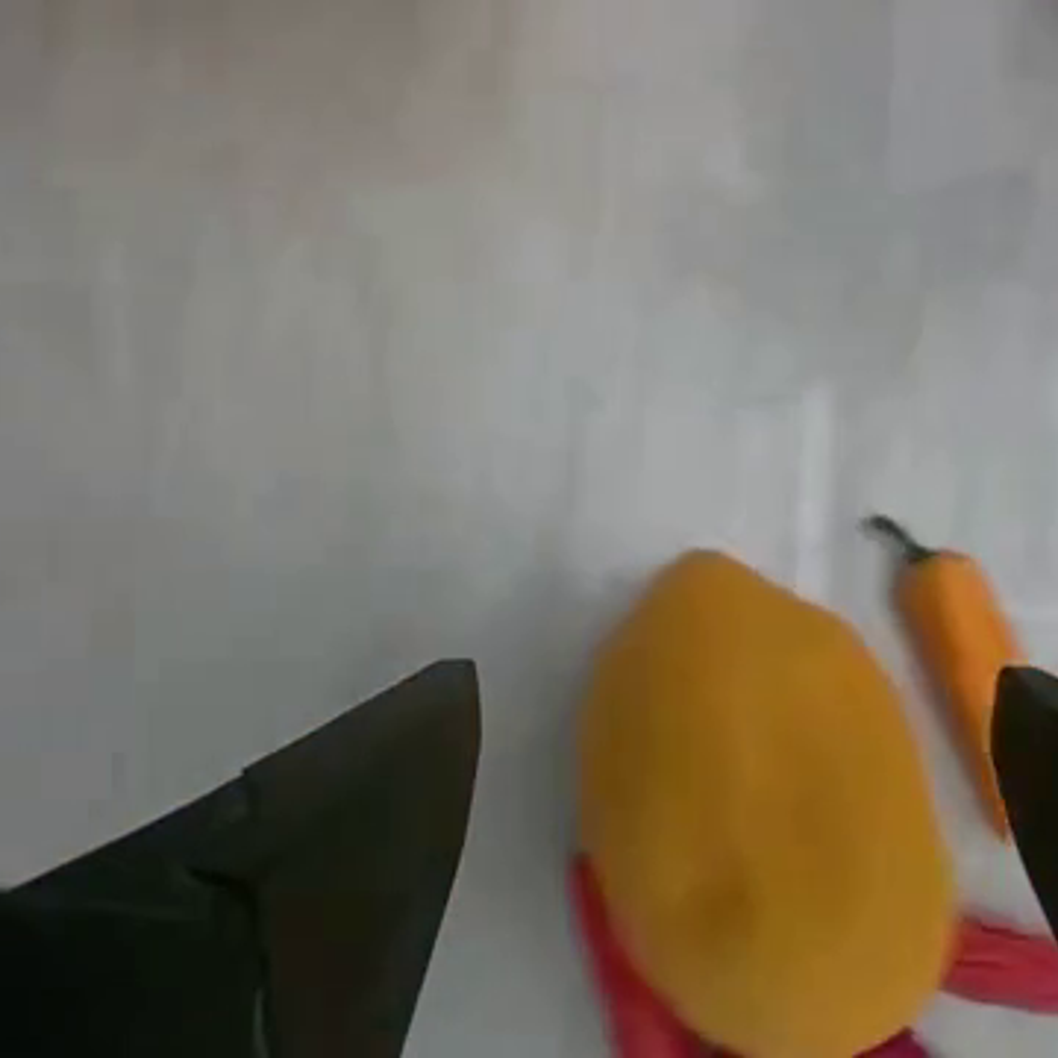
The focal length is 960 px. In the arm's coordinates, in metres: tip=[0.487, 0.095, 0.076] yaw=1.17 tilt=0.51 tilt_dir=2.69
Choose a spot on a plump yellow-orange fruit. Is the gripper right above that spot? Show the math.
Plump yellow-orange fruit: at (759, 809)
Spot straight below the gripper: (722, 693)
Error right in the picture ~ 0.005 m
Error up in the picture ~ -0.014 m
Picture right, in the arm's axes = (cos(yaw), sin(yaw)) = (cos(1.17), sin(1.17)) = (0.390, 0.921)
Picture up, in the arm's axes = (-sin(yaw), cos(yaw)) = (-0.921, 0.390)
Move = error right * picture right + error up * picture up = 0.005 * (0.390, 0.921) + (-0.014) * (-0.921, 0.390) = (0.015, -0.001) m
New position = tip + move = (0.487, 0.095) + (0.015, -0.001) = (0.502, 0.094) m
Length of the move = sqrt(0.015**2 + (-0.001)**2) = 0.015 m
Lined up (within 0.02 m)? 0.015 < 0.02, so yes
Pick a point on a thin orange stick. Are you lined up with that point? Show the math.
Thin orange stick: at (962, 653)
Spot straight below the gripper: (722, 693)
Error right in the picture ~ 0.048 m
Error up in the picture ~ 0.007 m
Picture right, in the arm's axes = (cos(yaw), sin(yaw)) = (cos(1.17), sin(1.17)) = (0.390, 0.921)
Picture up, in the arm's axes = (-sin(yaw), cos(yaw)) = (-0.921, 0.390)
Move = error right * picture right + error up * picture up = 0.048 * (0.390, 0.921) + 0.007 * (-0.921, 0.390) = (0.012, 0.047) m
New position = tip + move = (0.487, 0.095) + (0.012, 0.047) = (0.499, 0.142) m
Length of the move = sqrt(0.012**2 + 0.047**2) = 0.049 m
Lined up (within 0.02 m)? 0.049 >= 0.02, so no
